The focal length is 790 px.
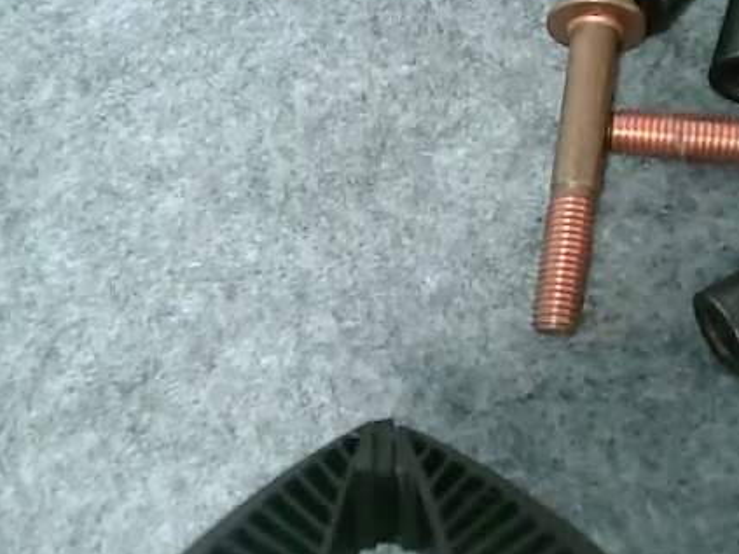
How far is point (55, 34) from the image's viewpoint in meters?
0.213

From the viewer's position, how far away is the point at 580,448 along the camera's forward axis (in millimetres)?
149

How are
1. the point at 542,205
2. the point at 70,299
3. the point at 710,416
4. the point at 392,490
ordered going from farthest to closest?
1. the point at 70,299
2. the point at 542,205
3. the point at 710,416
4. the point at 392,490

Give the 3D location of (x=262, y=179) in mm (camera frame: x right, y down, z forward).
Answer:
(-24, -22, 185)

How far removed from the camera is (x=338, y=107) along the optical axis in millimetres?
186

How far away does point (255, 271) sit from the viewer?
0.584 ft

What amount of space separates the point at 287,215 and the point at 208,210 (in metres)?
0.019

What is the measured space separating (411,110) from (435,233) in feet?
0.100

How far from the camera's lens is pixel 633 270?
0.515 feet

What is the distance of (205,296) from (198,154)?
0.115 feet

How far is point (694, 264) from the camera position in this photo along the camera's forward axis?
15.4 cm

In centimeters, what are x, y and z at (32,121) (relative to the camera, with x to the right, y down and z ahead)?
(-8.3, -3.8, 20.5)

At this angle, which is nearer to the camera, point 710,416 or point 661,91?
point 710,416

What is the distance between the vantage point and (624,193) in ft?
0.533

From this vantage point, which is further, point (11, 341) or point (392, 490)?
point (11, 341)

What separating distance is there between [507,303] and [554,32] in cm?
6.0

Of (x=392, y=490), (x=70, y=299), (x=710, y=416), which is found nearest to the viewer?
(x=392, y=490)

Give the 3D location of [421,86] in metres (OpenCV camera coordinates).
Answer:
(0.012, -0.044, 0.182)

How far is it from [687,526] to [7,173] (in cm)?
17.4

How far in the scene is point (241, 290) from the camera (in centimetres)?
17.7

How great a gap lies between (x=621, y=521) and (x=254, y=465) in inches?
2.92

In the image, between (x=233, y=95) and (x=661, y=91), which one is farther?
(x=233, y=95)

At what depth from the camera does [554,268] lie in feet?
0.502
